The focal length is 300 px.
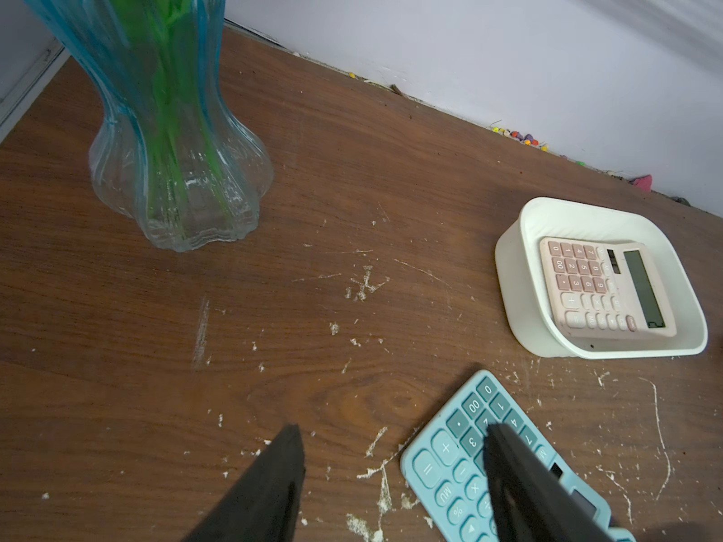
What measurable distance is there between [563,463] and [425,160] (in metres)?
0.335

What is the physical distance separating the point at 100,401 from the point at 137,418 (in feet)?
0.085

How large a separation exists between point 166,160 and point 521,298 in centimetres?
30.8

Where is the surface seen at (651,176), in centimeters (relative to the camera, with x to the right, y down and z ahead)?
(53.6, -16.4, 51.0)

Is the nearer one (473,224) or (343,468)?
(343,468)

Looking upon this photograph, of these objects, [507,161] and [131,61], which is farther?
[507,161]

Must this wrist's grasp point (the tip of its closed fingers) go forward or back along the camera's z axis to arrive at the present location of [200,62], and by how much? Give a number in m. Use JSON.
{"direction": "forward", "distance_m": 0.062}

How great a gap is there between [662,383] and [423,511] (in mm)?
348

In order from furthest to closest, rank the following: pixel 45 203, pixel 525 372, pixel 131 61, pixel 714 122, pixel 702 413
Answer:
1. pixel 714 122
2. pixel 702 413
3. pixel 525 372
4. pixel 45 203
5. pixel 131 61

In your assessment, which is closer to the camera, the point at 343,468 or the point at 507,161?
the point at 343,468

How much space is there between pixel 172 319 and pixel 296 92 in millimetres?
273

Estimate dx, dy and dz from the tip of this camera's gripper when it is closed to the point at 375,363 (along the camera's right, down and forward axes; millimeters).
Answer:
(4, 29, 180)

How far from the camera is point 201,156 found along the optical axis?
205 millimetres

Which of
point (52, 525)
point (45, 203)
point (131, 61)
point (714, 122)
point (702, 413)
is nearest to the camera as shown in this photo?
point (131, 61)

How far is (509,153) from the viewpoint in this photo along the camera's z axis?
0.437m

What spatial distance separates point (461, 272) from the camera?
33.4 cm

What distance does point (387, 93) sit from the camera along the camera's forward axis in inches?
16.37

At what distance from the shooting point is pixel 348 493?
23.6 centimetres

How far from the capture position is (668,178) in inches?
20.04

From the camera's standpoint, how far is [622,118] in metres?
0.433

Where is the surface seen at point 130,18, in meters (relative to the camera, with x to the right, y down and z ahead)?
(-0.089, -0.092, 0.126)

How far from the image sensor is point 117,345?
0.783ft

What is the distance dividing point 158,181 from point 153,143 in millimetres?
25

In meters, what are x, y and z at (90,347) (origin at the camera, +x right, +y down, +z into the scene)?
(-0.189, 0.050, 0.235)

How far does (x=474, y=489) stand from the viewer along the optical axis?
0.233 m

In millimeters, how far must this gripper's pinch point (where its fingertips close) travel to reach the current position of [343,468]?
175

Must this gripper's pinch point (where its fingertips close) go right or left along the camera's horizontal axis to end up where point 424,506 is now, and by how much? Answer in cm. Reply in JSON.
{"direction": "right", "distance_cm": 3.9}
